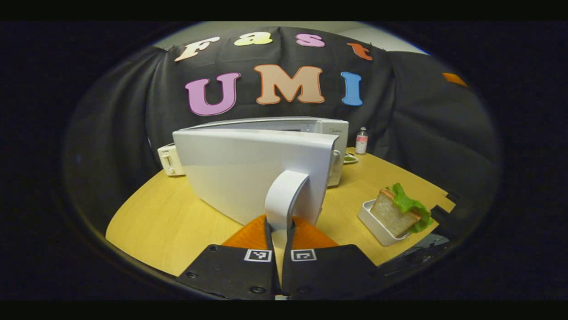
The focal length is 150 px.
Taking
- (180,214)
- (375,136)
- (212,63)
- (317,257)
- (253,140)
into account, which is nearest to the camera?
(317,257)

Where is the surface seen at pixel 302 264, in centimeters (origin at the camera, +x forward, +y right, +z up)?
(5.7, 1.0, -6.2)

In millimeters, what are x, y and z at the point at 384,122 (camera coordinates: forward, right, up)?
(788, 688, 300)

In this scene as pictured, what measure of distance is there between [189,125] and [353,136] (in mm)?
969

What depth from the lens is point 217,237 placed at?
0.751 ft

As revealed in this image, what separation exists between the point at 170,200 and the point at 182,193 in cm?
5.2

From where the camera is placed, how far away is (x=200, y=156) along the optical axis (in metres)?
0.199

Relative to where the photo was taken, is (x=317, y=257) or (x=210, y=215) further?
(x=210, y=215)

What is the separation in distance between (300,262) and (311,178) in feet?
0.236

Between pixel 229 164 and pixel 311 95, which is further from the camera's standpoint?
pixel 311 95

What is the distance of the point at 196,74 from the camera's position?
529 mm

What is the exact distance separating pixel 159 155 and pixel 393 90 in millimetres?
1375

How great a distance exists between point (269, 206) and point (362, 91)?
3.019 ft

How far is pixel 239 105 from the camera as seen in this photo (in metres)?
0.659

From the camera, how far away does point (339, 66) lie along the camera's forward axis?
0.608m

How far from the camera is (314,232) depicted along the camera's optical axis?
10.0 cm

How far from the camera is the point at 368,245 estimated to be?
191 mm

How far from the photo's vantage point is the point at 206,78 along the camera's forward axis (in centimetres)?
55.4

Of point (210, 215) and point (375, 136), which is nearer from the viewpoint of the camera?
point (210, 215)

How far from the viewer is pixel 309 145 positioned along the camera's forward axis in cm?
10.4

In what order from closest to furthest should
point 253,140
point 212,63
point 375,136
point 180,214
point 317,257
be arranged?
point 317,257 < point 253,140 < point 180,214 < point 212,63 < point 375,136

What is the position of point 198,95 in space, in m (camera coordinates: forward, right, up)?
(0.586, -0.439, 0.381)

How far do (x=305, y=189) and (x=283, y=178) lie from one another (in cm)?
2.4
